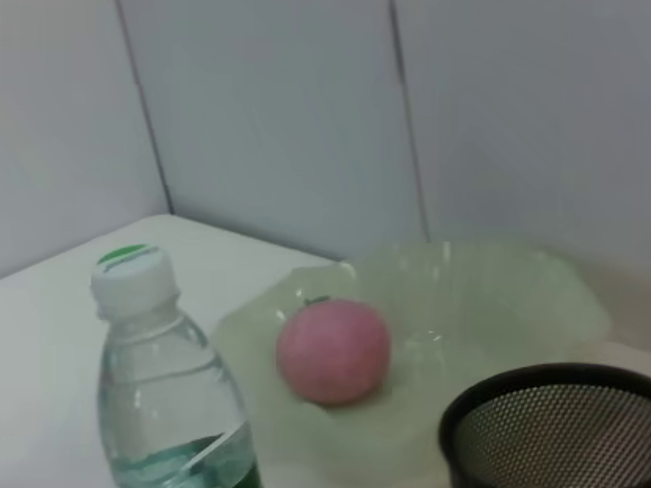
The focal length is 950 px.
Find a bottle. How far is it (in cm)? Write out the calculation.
Position in the image: (176, 432)
Endpoints: (109, 464), (249, 431)
Span in the image = √((249 - 109)² + (464 - 431)²) = 144 px
Physical span ≈ 5.7 cm
Distance = focal length × physical span / span in the image = 950 × 5.7 / 144 = 37.6 cm
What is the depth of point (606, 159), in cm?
51.4
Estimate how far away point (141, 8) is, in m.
0.90
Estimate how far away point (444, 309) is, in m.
0.60
